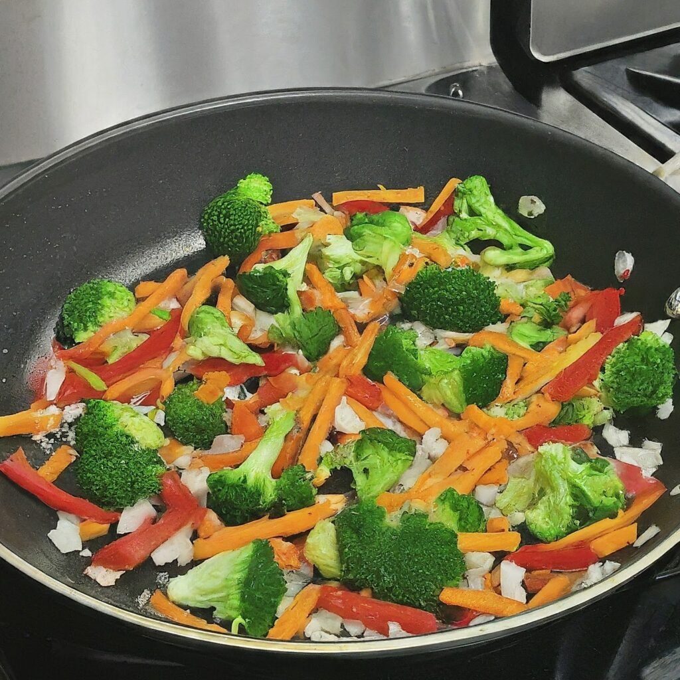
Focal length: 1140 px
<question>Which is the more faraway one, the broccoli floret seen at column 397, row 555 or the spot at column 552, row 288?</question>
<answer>The spot at column 552, row 288 is more distant.</answer>
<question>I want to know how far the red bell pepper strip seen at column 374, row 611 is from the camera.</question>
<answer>It's roughly 0.422 m from the lens.</answer>
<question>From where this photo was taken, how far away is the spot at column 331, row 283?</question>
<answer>About 0.557 m.</answer>
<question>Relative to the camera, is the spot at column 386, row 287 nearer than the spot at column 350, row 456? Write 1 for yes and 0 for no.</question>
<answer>0</answer>
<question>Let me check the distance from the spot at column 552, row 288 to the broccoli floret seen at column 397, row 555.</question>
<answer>It's about 0.176 m.</answer>
